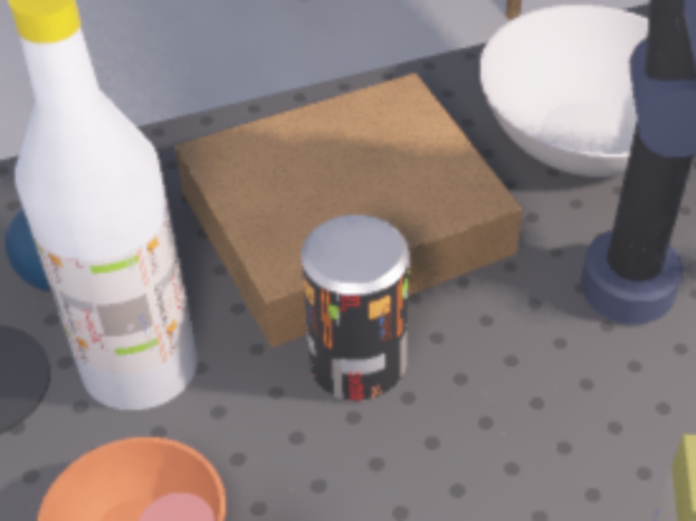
What's the z-distance of the bottle at x=99, y=216 from the camera? Reply in plain English. Answer: It's roughly 665 mm from the lens.
Would the spot at x=241, y=423 be more than 400 mm from the camera in this shot? Answer: yes
What distance is there between the bottle at x=99, y=216 and the spot at x=8, y=125? Reply in plain English. Answer: It comes to 1341 mm.
If you measured straight from the spot at x=537, y=21 to the spot at x=89, y=507 with a ruler, what would you get? Reply in plain English. Answer: Just about 534 mm.
Where along the depth axis is the spot at x=325, y=188, counting from the camera? Reply in plain English. Answer: The camera is 865 mm from the spot at x=325, y=188.
how far the spot at x=337, y=221 from the spot at x=325, y=188
Reply in plain English. Answer: 123 mm or so.
